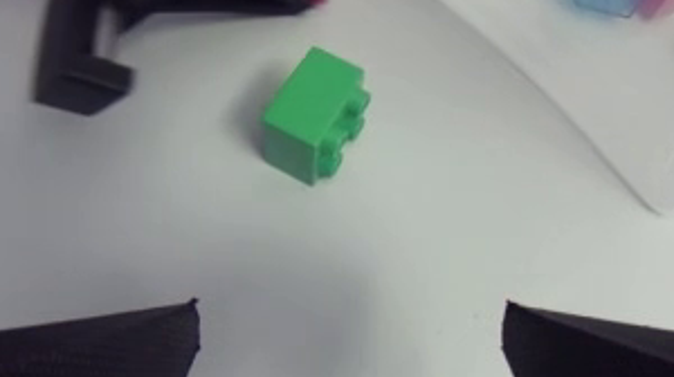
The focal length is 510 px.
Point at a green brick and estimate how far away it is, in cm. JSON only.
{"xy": [315, 117], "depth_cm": 14.9}
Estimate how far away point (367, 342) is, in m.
0.156
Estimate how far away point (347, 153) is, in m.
0.180
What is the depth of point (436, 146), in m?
0.185
